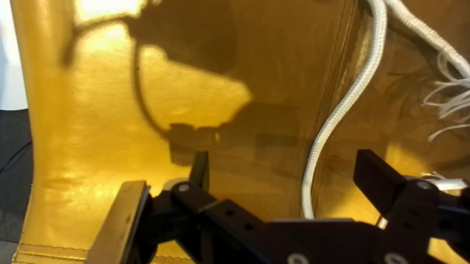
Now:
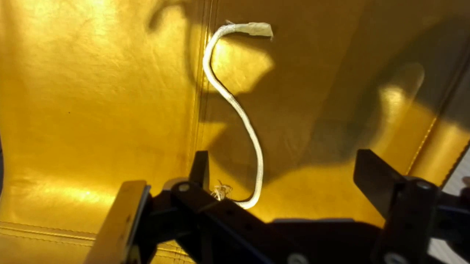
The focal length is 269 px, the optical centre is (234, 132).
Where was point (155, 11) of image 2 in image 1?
out of view
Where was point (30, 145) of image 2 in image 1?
[75, 124]
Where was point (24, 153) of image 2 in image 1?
[64, 137]
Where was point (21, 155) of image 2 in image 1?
[61, 140]
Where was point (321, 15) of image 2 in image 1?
out of view
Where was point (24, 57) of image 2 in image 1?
out of view
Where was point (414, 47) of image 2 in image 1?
out of view
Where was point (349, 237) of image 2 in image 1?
on the gripper
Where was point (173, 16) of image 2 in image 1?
out of view
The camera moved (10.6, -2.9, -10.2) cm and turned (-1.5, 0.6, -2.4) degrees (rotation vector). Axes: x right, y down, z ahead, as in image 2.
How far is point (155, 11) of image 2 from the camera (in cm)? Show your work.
In image 1: out of view, so can't triangulate
Depth by eye ≈ 24.3 cm
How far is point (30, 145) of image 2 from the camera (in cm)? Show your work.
In image 1: (75, 124)
Lens distortion: small
Without the rotation = (75, 124) rotated by (1.5, -0.6, 2.4) degrees = (72, 110)
Shift in x = 72 - 30 = 42 px
Pixels from centre = 72 - 234 = -162 px
Depth = (focal length * move right - pixels from centre * move ahead) / shift = (269 * 10.6 - (-162) * (-10.2)) / 42 = (2851.4 - 1652.4) / 42 = 1199 / 42 = 28.5 cm
